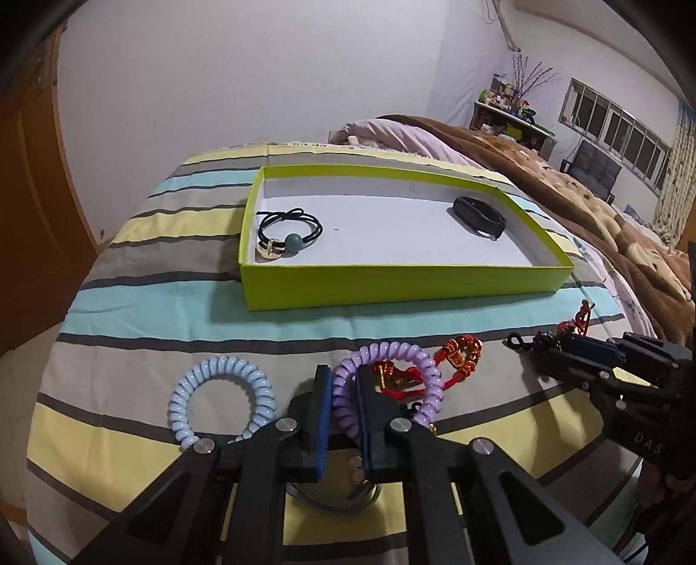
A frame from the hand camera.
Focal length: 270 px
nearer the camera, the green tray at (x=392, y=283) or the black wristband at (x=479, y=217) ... the green tray
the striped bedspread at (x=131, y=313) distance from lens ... 13.5 cm
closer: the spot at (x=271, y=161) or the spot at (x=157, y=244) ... the spot at (x=157, y=244)
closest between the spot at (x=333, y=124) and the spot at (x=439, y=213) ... the spot at (x=439, y=213)
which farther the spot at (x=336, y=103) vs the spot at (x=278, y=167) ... the spot at (x=336, y=103)
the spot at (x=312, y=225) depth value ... 21.1 cm
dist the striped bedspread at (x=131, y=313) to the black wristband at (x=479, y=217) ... 31.0 cm
